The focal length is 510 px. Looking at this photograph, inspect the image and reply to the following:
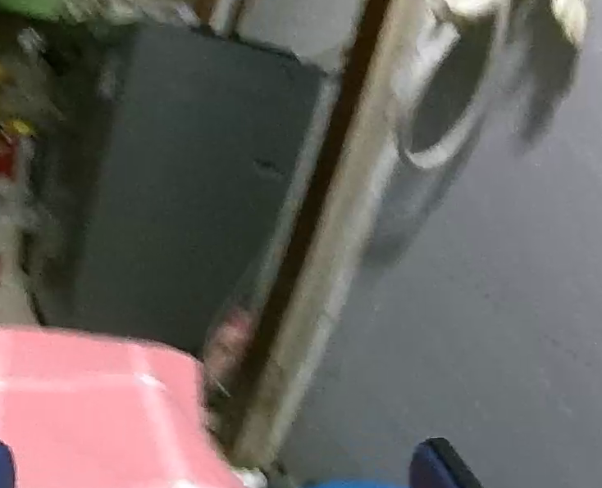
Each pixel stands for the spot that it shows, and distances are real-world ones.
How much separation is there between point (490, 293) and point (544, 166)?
0.22 metres

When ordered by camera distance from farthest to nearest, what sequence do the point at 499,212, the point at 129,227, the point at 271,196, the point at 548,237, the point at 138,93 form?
the point at 271,196 > the point at 129,227 > the point at 138,93 > the point at 499,212 > the point at 548,237

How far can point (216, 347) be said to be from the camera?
123.4cm

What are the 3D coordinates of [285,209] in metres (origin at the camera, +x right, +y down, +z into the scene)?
(-0.037, -0.089, 1.285)

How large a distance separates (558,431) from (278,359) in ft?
1.79

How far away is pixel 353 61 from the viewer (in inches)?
35.93

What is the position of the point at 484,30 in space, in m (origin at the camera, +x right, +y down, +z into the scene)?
(0.339, -0.383, 0.805)

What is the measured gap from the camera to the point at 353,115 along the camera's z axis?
35.28 inches

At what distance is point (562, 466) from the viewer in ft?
2.01

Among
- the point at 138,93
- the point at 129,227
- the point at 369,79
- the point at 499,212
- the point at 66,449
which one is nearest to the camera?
the point at 66,449

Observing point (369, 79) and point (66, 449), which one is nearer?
point (66, 449)

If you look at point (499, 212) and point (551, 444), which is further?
point (499, 212)

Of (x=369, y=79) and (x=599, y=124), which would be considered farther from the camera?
(x=369, y=79)

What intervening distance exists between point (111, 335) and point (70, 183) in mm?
387

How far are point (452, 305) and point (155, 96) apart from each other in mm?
700

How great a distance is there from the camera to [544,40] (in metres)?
0.74

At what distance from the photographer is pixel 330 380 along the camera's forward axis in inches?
39.96

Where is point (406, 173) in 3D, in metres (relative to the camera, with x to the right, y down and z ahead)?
(0.205, -0.138, 0.953)

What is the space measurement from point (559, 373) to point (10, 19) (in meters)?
1.77

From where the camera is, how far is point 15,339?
0.32 meters

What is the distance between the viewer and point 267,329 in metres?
1.00

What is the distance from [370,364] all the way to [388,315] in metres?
0.10

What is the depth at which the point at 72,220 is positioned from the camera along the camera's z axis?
108.7 centimetres
